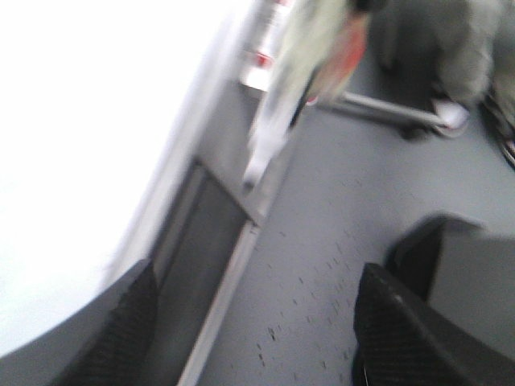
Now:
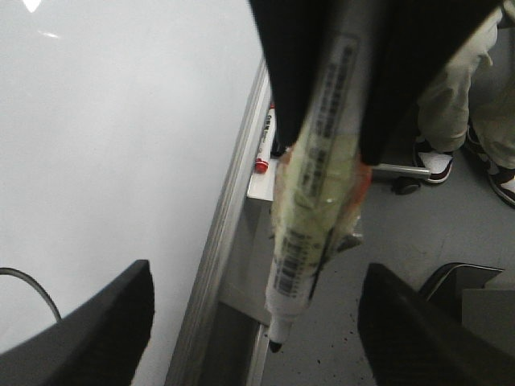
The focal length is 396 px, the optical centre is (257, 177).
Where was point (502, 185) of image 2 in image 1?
[512, 148]
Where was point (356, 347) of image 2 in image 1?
[335, 272]
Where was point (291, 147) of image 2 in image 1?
moved
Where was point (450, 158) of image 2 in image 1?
[465, 113]
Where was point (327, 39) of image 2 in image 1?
moved
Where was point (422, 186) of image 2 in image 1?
[433, 137]
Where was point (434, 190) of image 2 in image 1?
[444, 145]
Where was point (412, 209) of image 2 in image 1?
[417, 158]
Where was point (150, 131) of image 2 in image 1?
out of view
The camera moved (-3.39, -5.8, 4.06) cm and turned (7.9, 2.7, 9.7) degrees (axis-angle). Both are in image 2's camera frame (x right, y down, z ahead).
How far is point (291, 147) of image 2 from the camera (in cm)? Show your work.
Match in image 1: it moved, so can't triangulate
Depth by eye ≈ 10.3 cm
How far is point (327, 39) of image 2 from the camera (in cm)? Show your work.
Match in image 1: it moved, so can't triangulate
Depth by eye ≈ 8.3 cm
